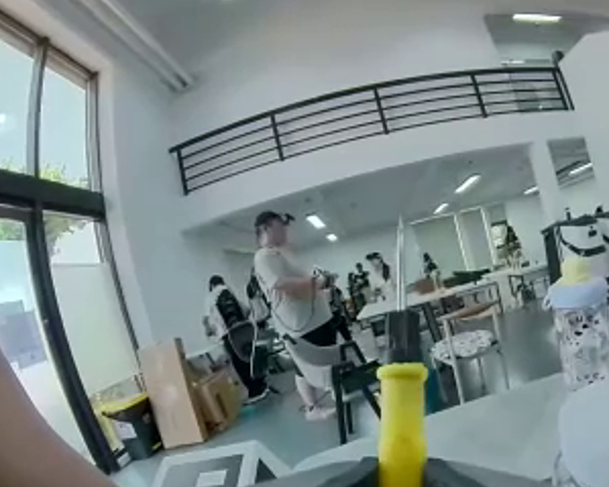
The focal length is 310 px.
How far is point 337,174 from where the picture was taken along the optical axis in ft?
13.356

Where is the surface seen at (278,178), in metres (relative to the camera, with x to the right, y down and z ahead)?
(-0.361, -0.861, 4.247)

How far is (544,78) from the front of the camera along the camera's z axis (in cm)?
355.3

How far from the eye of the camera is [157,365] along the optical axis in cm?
281.0

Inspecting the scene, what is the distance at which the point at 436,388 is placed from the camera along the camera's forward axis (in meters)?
1.758

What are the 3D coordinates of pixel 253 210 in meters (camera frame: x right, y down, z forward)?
(-0.711, -0.456, 4.491)

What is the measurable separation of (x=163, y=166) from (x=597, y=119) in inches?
232.20

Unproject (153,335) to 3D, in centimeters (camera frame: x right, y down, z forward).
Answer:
(-167.2, 91.5, 327.4)

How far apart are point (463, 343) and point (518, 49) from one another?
15.906 ft

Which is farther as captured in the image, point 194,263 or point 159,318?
point 194,263

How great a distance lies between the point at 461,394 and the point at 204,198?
13.251 feet

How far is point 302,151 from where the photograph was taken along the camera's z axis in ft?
13.786

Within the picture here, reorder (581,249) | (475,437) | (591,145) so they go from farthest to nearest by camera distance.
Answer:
(591,145)
(581,249)
(475,437)

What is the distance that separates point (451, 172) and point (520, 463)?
457.4 centimetres

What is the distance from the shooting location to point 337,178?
4.068 meters

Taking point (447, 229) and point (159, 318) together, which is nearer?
point (159, 318)

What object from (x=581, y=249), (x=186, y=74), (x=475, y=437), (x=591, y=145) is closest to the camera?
(x=475, y=437)

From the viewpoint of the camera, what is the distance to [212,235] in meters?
4.939

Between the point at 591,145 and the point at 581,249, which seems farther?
the point at 591,145

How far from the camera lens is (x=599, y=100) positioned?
2.779 metres

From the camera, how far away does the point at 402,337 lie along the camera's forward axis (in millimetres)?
111

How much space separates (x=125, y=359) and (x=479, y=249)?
4987 mm

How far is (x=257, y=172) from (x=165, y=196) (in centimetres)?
124.9
